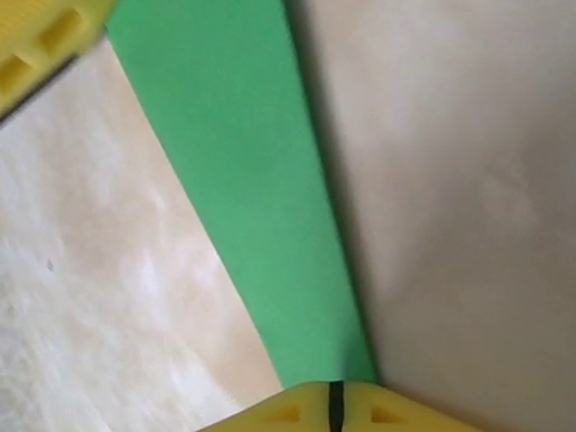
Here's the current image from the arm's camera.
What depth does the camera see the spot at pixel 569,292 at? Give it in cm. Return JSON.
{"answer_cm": 6.5}
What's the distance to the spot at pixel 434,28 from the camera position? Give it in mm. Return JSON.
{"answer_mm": 69}
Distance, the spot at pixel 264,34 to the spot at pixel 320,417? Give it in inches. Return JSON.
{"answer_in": 2.1}
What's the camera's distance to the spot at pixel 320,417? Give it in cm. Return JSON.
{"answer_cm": 7.9}
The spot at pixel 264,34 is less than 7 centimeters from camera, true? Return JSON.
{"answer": false}
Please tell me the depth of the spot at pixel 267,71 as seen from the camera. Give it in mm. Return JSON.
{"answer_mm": 89}
